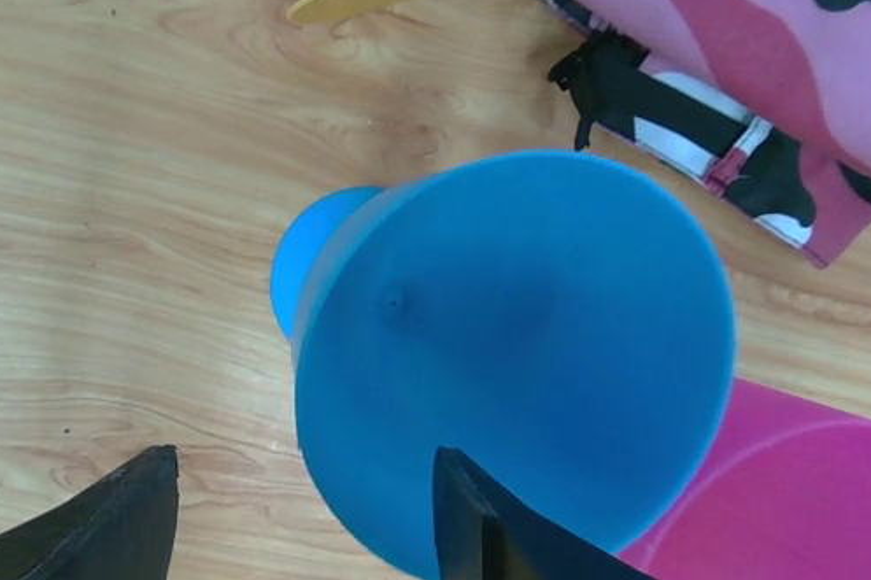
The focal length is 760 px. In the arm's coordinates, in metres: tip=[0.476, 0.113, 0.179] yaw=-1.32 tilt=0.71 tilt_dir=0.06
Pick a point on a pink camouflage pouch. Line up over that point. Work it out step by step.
Pink camouflage pouch: pixel (812, 72)
Going straight down, the gripper lands at: (258, 349)
Gap right in the image ≈ 0.173 m
Gap up in the image ≈ 0.096 m
Image right, in the arm's axes = (cos(yaw), sin(yaw)) = (cos(-1.32), sin(-1.32)) = (0.248, -0.969)
Image up, in the arm's axes = (-sin(yaw), cos(yaw)) = (0.969, 0.248)
Move = gap right × image right + gap up × image up = 0.173 × (0.248, -0.969) + 0.096 × (0.969, 0.248) = (0.136, -0.144) m
Goal = tip + move = (0.476, 0.113) + (0.136, -0.144) = (0.612, -0.031) m
Distance to move = √(0.136² + (-0.144)²) = 0.198 m
Lined up before moving (within 0.02 m)? 0.198 ≥ 0.02, so no
